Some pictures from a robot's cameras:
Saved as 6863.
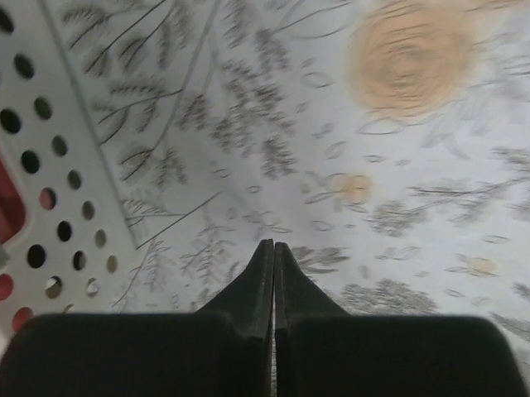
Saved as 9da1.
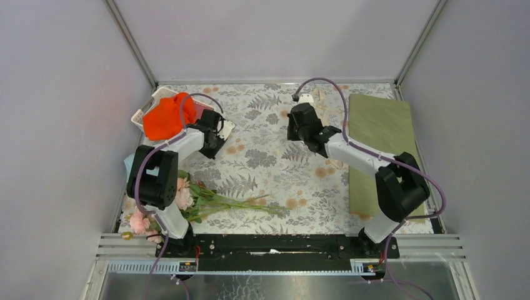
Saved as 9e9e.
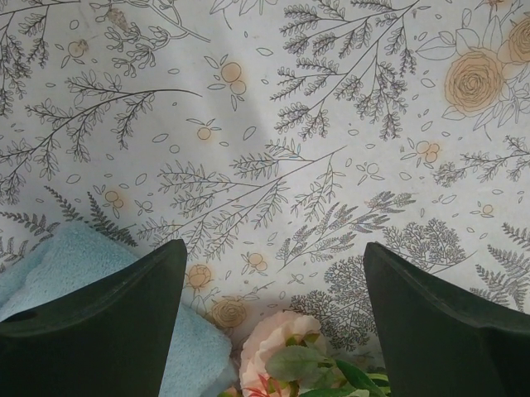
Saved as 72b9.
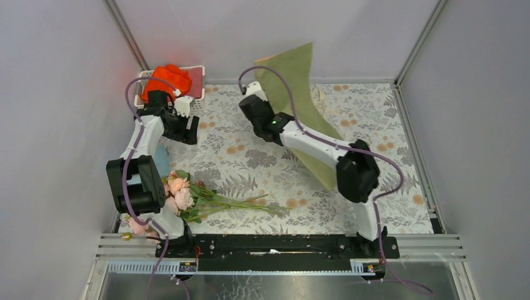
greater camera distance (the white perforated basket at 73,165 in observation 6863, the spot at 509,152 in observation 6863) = white perforated basket at 73,165 in observation 6863
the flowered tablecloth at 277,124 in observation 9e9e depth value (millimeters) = 234
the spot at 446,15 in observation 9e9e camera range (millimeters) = 214
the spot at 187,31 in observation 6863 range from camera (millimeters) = 130
